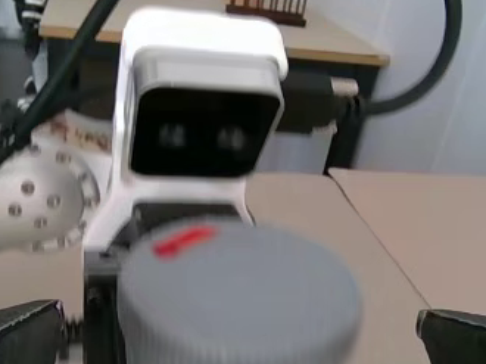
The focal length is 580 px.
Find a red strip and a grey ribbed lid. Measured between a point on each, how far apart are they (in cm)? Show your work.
Red strip: at (192, 238), depth ~ 12.6 cm
Grey ribbed lid: at (233, 304), depth ~ 10.7 cm
Offset across the image ~ 1.5 cm
Depth offset = 12.6 - 10.7 = 1.9 cm
Straight-line distance = sqrt(offset across the image**2 + depth offset**2) = sqrt(1.5**2 + 1.9**2) = 2.4 cm
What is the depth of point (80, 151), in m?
0.244
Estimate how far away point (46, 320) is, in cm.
9.5
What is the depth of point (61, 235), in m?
0.253
